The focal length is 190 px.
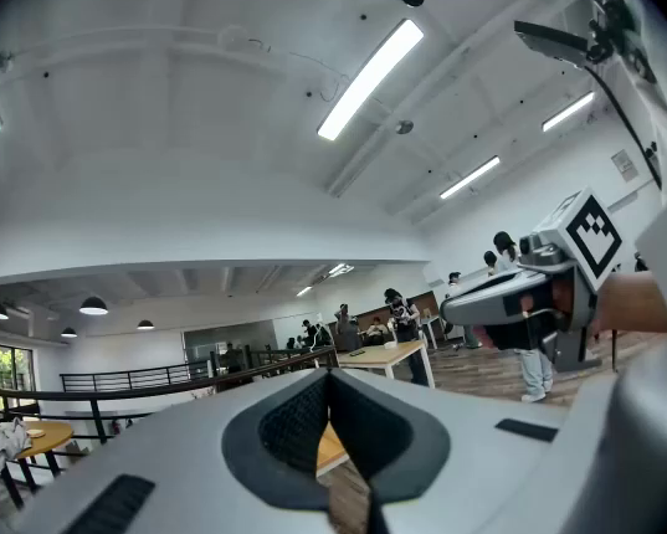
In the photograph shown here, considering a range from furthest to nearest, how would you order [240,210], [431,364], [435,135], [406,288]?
[406,288], [431,364], [435,135], [240,210]

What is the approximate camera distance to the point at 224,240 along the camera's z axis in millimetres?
1931

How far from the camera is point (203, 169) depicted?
209.3 centimetres

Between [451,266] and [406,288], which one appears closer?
[451,266]

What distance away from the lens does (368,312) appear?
6.48m

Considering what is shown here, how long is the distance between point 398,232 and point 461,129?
240.5 centimetres

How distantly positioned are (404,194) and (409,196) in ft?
0.44

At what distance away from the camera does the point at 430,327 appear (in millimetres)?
4389

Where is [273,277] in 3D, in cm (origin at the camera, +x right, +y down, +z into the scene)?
(-205.5, 35.6, 626.3)

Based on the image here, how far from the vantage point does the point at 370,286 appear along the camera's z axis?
6478mm

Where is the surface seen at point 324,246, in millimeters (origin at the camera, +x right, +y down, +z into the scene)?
(-126, -304, 2751)

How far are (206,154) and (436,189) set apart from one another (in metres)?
4.41

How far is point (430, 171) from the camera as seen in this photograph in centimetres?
335.7

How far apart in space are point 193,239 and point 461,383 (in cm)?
385.6

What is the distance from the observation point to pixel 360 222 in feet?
11.53

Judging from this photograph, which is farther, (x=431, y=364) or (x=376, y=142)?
(x=431, y=364)

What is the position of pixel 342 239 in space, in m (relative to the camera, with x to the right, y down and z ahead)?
(0.143, -0.455, 3.032)

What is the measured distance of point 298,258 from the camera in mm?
2407

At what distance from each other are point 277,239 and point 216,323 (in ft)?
18.43

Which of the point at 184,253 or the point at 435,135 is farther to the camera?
the point at 435,135

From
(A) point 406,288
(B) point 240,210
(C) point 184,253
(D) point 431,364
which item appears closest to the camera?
(C) point 184,253

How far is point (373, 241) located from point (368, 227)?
0.30 meters

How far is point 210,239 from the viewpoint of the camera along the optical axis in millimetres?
1842
